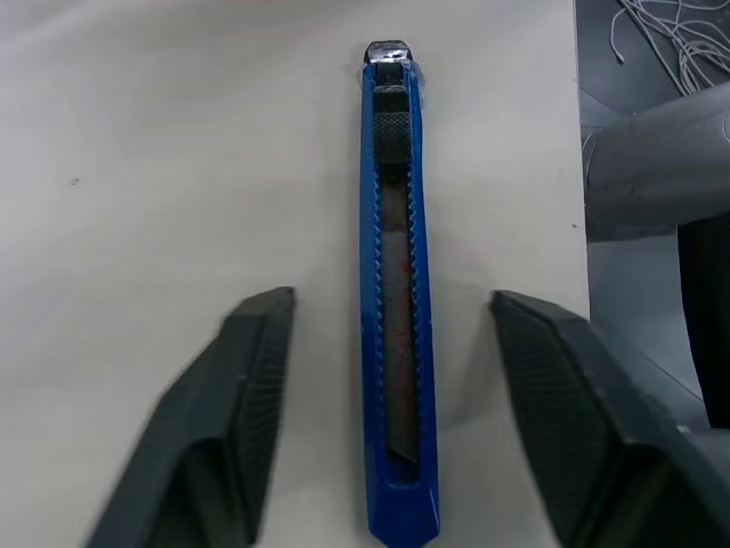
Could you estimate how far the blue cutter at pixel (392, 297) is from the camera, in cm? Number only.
9.9
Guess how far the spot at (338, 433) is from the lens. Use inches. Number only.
3.6
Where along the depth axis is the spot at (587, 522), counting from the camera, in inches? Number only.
2.5
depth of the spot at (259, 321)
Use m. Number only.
0.077
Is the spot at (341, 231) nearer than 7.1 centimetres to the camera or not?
no
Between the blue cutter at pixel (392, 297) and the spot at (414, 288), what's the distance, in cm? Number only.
0.5
